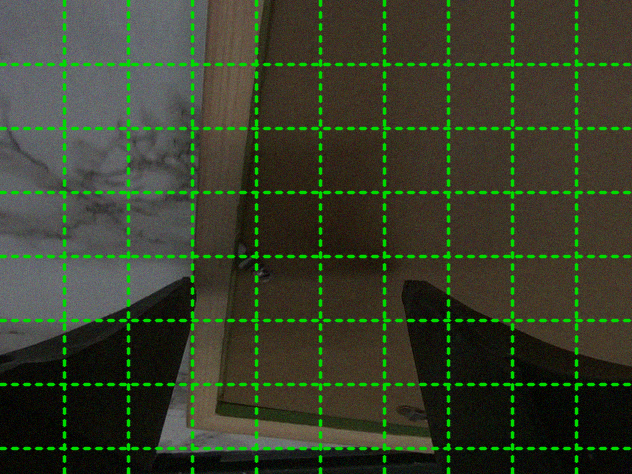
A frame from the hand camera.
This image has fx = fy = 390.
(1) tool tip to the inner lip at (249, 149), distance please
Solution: 0.056 m.
